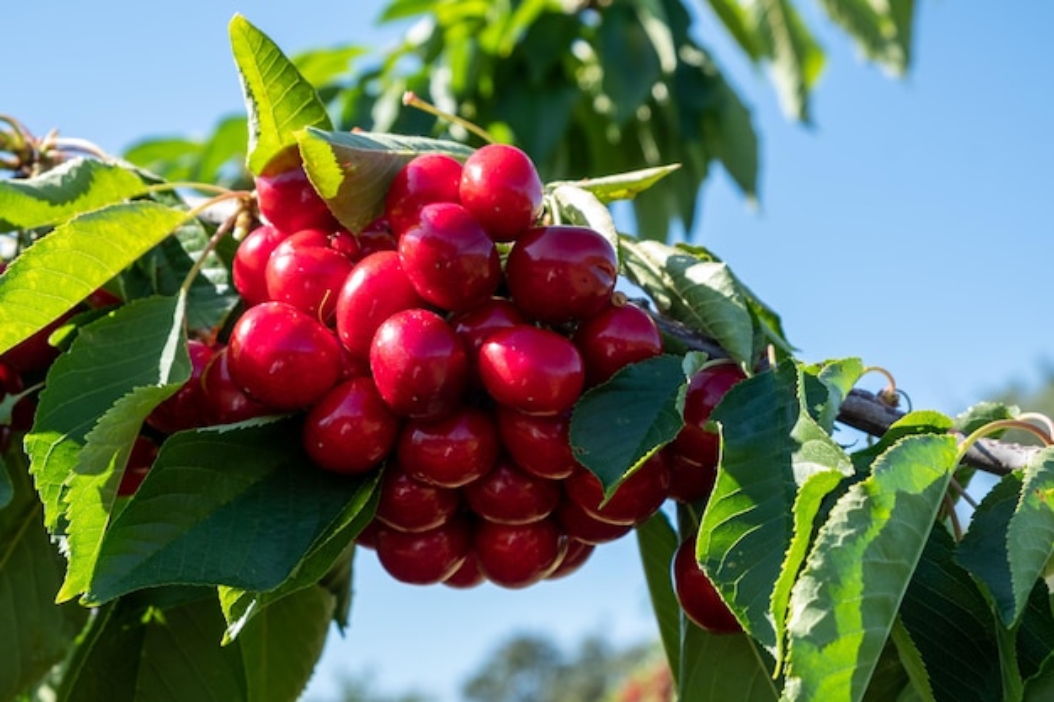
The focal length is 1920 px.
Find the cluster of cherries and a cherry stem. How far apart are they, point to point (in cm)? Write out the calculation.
Cluster of cherries: at (447, 367), depth ~ 42.0 cm
Cherry stem: at (447, 117), depth ~ 46.9 cm
Gap across the image ~ 6.1 cm
Depth gap = 46.9 - 42.0 = 4.9 cm
Distance = sqrt(gap across the image**2 + depth gap**2) = sqrt(6.1**2 + 4.9**2) = 7.8 cm
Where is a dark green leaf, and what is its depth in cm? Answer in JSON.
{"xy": [221, 509], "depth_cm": 41.8}
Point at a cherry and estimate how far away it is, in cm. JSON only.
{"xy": [561, 273], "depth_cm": 42.6}
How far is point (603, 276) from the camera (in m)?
0.433
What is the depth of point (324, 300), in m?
0.441
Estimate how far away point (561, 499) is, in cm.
45.2
